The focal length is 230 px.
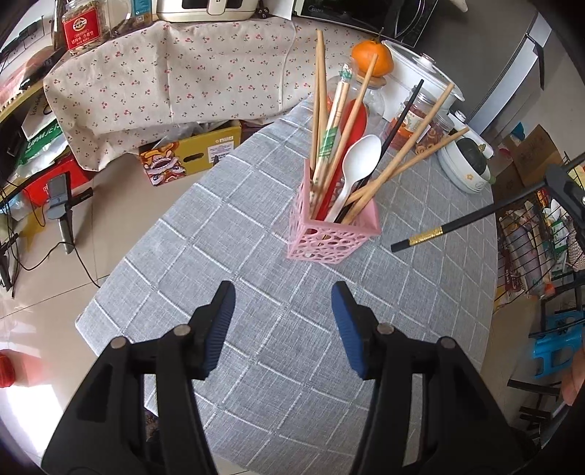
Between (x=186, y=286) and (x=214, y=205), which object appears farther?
(x=214, y=205)

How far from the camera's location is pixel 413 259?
0.312 m

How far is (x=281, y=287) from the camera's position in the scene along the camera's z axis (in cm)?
25.9

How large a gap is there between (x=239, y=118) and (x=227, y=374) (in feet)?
1.807

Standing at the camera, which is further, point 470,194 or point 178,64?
point 470,194

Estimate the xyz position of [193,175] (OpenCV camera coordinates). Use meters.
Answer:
(-0.254, -0.158, 0.598)

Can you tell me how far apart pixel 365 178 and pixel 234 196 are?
17.1 centimetres

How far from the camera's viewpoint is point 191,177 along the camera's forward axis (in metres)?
0.597

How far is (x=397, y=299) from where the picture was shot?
279mm

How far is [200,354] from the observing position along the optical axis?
0.217 ft

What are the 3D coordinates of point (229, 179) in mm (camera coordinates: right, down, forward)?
(-75, -73, 310)

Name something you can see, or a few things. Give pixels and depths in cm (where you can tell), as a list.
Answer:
- white plastic spoon [356, 164]: 21.1 cm
- gold band [426, 235]
- pink perforated utensil holder [331, 234]: 21.0 cm
- wire rack [540, 234]
- grey checked tablecloth [205, 234]: 26.8 cm

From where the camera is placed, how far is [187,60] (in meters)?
0.356

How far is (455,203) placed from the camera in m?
0.400

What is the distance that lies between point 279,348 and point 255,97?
21.88 inches

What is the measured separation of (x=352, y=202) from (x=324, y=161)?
5.4 cm

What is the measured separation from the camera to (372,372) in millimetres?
62

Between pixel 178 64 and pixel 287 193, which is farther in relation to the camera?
pixel 178 64
